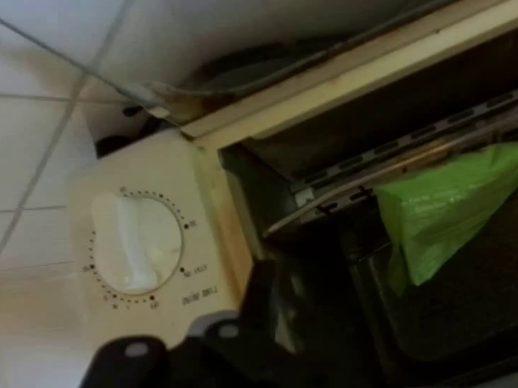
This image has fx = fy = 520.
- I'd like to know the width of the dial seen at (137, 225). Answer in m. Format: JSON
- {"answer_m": 0.033}
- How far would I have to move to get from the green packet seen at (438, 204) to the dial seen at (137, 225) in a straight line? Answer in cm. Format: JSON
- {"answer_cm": 12.2}
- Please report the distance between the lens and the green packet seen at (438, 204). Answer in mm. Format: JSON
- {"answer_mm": 217}
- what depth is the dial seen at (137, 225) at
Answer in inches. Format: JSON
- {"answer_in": 8.0}
